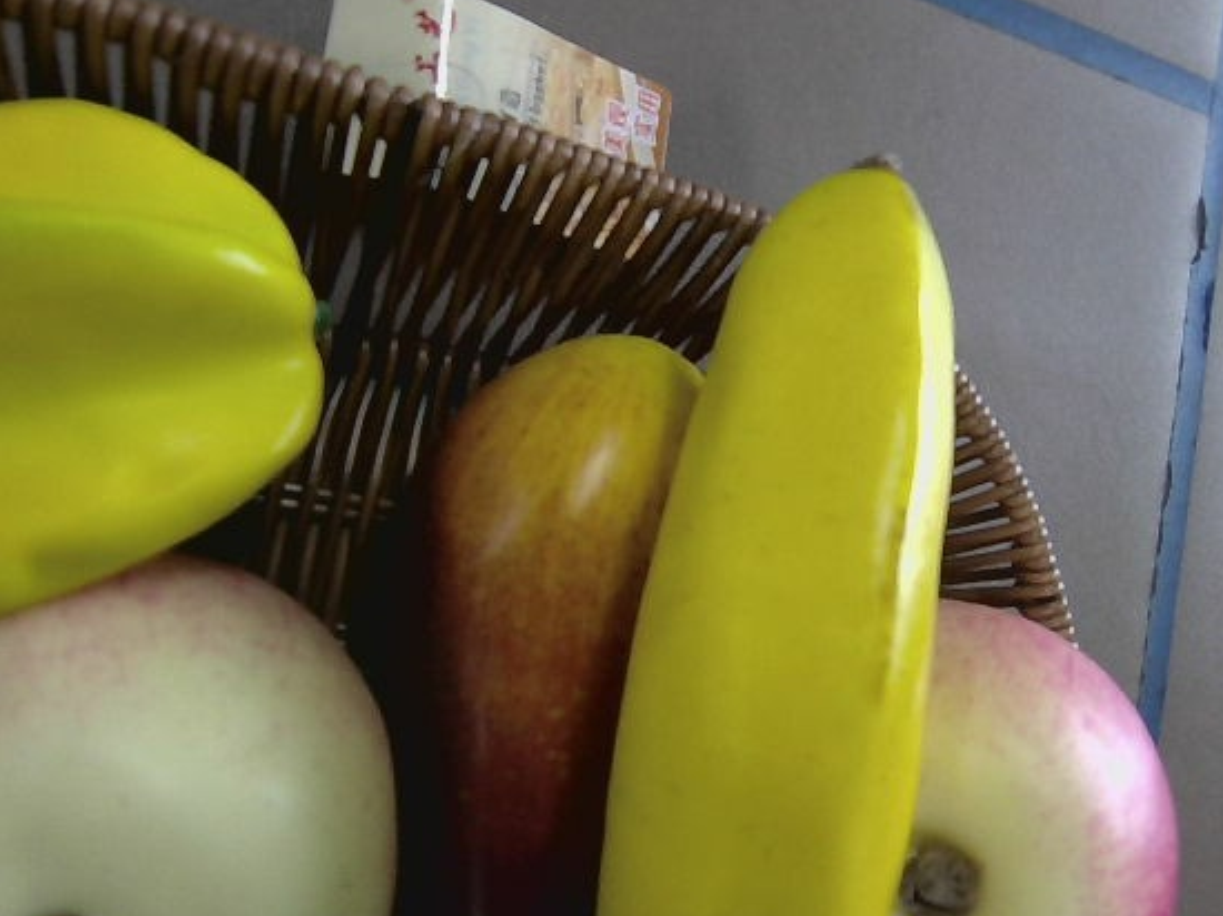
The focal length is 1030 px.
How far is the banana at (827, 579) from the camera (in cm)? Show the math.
True size: about 3.5 cm
Endpoints: (651, 559), (936, 592)
Size in pixels = sqrt((936 - 651)^2 + (592 - 559)^2) = 287 px
Depth = focal length * true size / size in pixels = 1030 * 3.5 / 287 = 12.6 cm
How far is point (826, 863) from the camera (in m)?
0.116
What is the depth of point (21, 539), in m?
0.118
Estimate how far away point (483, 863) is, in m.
0.138
